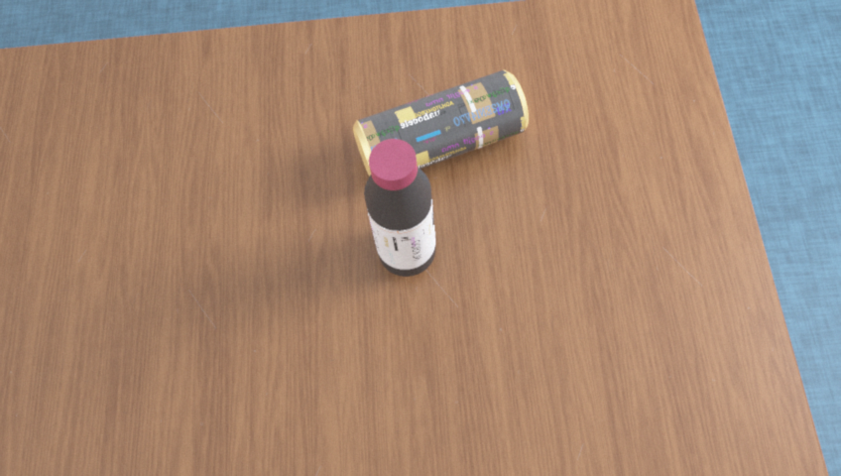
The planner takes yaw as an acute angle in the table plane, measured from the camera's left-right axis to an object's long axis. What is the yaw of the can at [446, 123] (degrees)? about 21°
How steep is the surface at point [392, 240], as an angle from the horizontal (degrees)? about 90°
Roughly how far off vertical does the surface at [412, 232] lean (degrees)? about 0°
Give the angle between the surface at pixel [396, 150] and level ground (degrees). about 0°
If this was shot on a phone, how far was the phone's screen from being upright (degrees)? about 65°
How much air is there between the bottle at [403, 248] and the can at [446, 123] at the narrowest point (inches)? about 1.2 inches
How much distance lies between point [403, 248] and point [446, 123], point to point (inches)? about 4.4 inches
